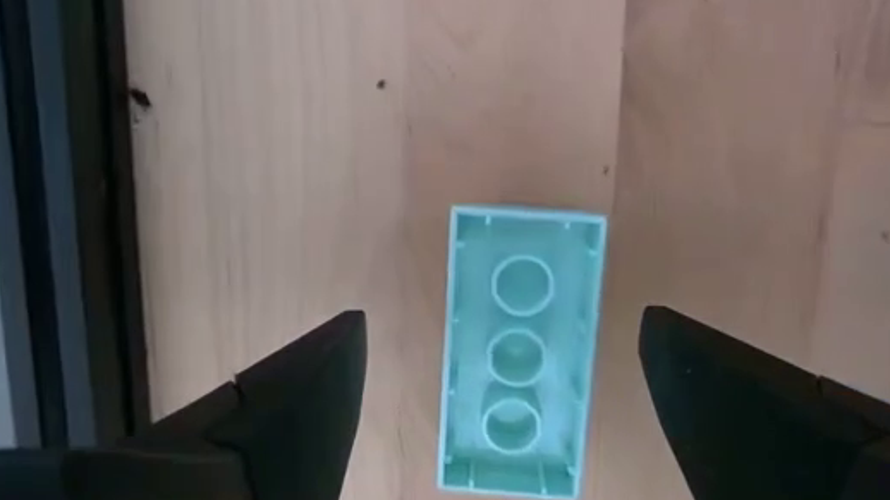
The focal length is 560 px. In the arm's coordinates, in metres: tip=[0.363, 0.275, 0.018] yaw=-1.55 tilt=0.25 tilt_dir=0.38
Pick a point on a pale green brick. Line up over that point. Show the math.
Pale green brick: at (523, 351)
Spot straight below the gripper: (501, 316)
Offset right in the picture ≈ 0.005 m
Offset up in the picture ≈ -0.007 m
Picture right, in the arm's axes = (cos(yaw), sin(yaw)) = (cos(-1.55), sin(-1.55)) = (0.021, -1.000)
Picture up, in the arm's axes = (-sin(yaw), cos(yaw)) = (1.000, 0.021)
Move = offset right × picture right + offset up × picture up = 0.005 × (0.021, -1.000) + (-0.007) × (1.000, 0.021) = (-0.007, -0.005) m
Target = tip + move = (0.363, 0.275) + (-0.007, -0.005) = (0.356, 0.270) m
Distance to move = √((-0.007)² + (-0.005)²) = 0.009 m
Lined up before the move (within 0.02 m)? 0.009 < 0.02, so yes
